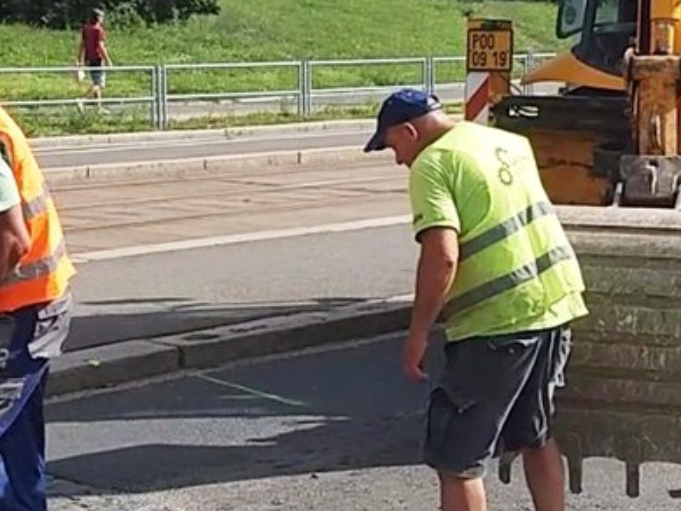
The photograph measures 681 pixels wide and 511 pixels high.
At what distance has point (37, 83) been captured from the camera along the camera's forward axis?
25.7 meters

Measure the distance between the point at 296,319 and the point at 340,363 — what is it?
627mm

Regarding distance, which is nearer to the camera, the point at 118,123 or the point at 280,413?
the point at 280,413

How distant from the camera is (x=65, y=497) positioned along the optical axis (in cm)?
655

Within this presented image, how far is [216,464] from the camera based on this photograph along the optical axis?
7.06 m

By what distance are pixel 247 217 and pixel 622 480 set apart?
340 inches

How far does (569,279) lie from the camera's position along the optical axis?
5151mm

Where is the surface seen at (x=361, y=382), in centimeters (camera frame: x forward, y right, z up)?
(859, 11, -63)

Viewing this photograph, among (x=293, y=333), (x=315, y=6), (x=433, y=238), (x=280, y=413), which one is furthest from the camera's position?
(x=315, y=6)

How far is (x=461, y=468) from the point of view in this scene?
498 cm

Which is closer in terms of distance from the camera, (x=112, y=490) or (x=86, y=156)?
(x=112, y=490)

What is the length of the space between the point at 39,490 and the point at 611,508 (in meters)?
2.16

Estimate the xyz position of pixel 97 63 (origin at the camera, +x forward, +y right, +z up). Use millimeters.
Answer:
(27971, -3929, 3109)

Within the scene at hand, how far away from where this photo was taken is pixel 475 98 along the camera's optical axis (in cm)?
899

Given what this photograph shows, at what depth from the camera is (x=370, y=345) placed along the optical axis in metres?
9.55

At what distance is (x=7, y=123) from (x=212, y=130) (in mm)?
21333

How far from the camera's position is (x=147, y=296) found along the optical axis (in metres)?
10.6

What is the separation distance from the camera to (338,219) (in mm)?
14856

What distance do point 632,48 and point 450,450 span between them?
9.66 ft

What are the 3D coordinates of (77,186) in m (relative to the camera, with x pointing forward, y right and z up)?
(18.56, -2.79, 0.75)

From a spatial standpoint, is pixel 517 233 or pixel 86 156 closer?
pixel 517 233

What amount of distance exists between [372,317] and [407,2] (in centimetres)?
4096

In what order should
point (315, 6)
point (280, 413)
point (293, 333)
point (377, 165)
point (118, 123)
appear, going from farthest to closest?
point (315, 6)
point (118, 123)
point (377, 165)
point (293, 333)
point (280, 413)
